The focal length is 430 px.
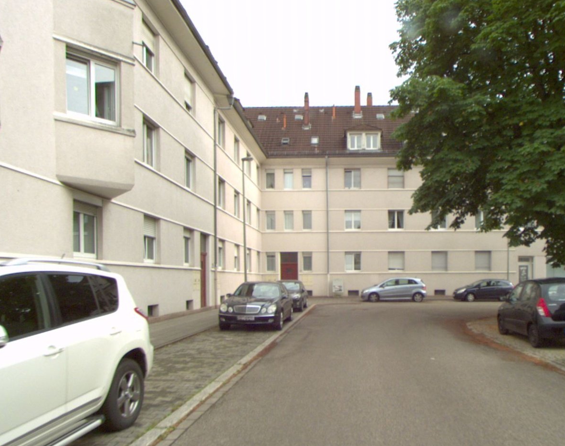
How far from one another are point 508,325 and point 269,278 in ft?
73.9

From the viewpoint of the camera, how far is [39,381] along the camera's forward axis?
331cm

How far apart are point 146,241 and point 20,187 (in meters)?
5.75

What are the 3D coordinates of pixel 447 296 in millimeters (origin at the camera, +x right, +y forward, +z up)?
(12029, 29550, -5181)

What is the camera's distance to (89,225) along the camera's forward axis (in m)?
11.6

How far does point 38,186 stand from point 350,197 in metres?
24.8

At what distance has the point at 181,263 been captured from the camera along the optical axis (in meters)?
16.6

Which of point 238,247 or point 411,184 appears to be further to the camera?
point 411,184

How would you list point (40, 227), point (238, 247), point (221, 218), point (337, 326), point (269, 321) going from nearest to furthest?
point (40, 227) < point (269, 321) < point (337, 326) < point (221, 218) < point (238, 247)

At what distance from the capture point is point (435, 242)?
1188 inches

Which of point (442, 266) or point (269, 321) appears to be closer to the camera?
point (269, 321)

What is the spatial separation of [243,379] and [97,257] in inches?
237

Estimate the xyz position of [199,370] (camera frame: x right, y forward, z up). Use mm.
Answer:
(-1451, 7843, -2668)

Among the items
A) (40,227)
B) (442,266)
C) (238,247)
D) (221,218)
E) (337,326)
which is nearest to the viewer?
(40,227)

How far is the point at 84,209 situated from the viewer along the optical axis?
11244 mm

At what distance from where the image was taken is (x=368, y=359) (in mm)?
8322

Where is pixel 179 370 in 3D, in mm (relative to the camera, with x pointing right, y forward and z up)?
(-1786, 7786, -2642)

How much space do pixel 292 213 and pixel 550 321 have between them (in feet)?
80.8

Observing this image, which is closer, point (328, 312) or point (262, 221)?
point (328, 312)

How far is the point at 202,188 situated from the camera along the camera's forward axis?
19213 mm

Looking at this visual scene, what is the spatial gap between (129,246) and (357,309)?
12.2m

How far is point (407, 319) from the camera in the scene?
16061mm

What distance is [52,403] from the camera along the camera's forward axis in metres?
3.41
